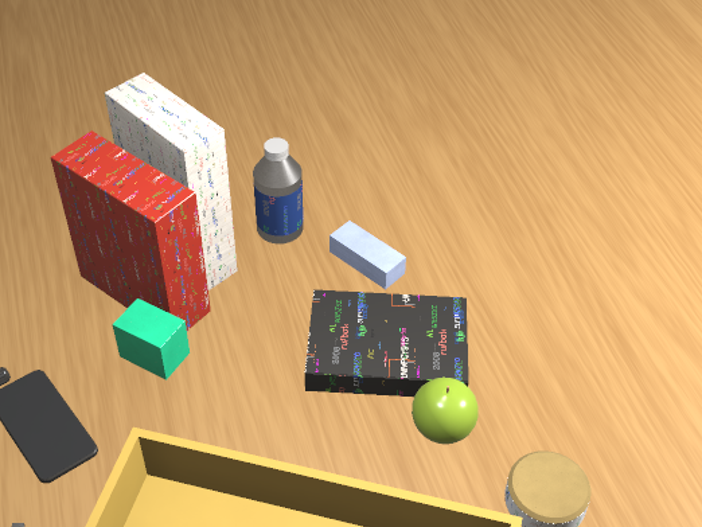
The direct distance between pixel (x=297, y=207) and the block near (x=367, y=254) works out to 0.11 m.
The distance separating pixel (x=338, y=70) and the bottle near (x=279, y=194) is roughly 0.40 m.
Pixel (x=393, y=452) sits 1.12 m from the camera.
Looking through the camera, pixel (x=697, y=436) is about 1.15 m away.
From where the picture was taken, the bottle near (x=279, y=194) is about 1.28 m away.
